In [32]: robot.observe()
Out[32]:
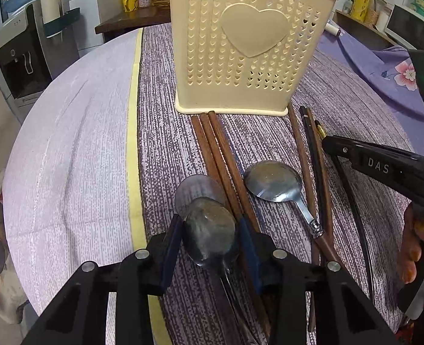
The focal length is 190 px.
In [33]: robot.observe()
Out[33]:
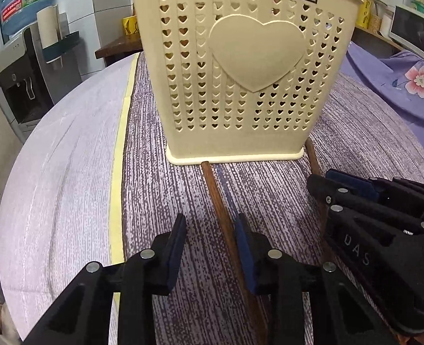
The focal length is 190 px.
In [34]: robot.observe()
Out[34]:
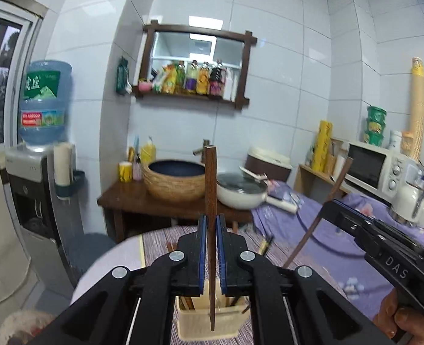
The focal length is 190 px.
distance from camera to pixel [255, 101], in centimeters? 118.6
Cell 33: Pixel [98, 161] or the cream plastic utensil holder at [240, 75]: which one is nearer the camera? cream plastic utensil holder at [240, 75]
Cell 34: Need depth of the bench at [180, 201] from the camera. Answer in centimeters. 89.8
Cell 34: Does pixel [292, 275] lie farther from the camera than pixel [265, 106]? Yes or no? no
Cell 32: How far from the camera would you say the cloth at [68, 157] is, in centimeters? 14.9
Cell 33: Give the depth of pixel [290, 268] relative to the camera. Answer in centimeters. 6.4
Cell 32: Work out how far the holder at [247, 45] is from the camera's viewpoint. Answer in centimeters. 12.7
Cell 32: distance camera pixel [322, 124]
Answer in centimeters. 20.5
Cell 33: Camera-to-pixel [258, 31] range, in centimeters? 7.6
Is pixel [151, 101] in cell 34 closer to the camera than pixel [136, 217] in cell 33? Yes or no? no
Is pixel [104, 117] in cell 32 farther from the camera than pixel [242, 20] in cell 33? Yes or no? yes
